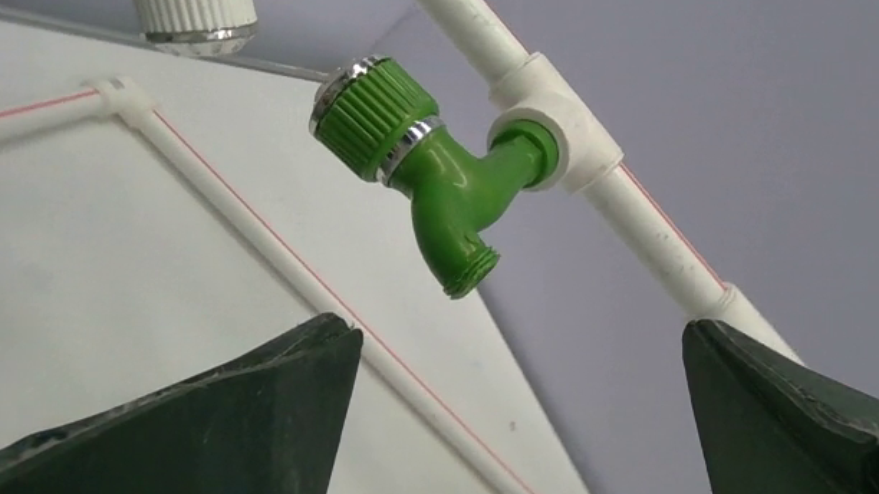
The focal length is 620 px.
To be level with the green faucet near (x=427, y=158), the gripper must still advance 2.7 inches.
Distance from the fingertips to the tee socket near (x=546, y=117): 5.0 inches.
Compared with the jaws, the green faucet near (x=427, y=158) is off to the left.
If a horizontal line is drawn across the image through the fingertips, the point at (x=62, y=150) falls above it.
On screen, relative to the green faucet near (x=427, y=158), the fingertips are lower.
